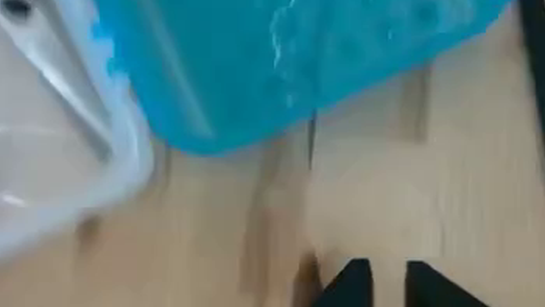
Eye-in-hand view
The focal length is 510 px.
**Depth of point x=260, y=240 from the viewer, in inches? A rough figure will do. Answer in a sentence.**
The depth of point x=260, y=240 is 8 inches.

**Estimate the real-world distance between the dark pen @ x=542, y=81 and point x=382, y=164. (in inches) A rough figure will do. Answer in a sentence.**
The real-world distance between the dark pen @ x=542, y=81 and point x=382, y=164 is approximately 3 inches.

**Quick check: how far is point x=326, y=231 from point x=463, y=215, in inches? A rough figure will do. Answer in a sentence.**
Point x=326, y=231 and point x=463, y=215 sit about 2 inches from each other.

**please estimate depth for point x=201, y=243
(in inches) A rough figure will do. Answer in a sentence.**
Point x=201, y=243 appears at a camera distance of 8 inches.

